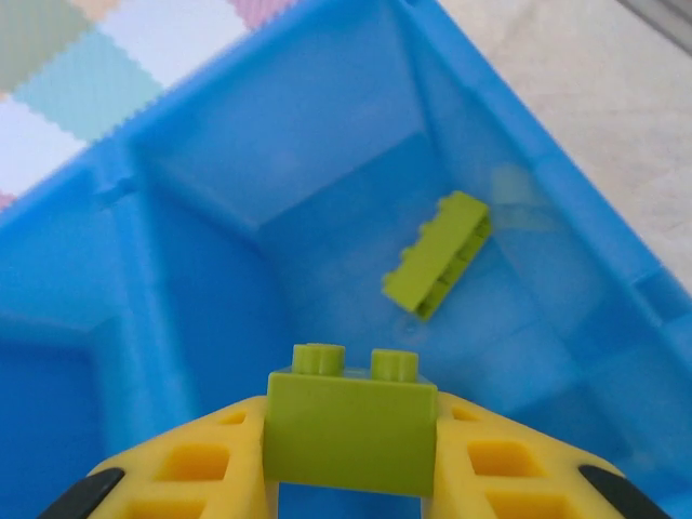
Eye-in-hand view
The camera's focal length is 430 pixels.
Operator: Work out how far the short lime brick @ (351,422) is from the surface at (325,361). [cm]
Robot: 1.3
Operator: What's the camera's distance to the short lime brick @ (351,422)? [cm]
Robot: 7.7
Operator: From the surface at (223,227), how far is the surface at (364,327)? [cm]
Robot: 9.8
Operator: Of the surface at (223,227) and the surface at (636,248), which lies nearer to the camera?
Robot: surface at (636,248)
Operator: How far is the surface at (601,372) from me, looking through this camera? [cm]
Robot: 16.8
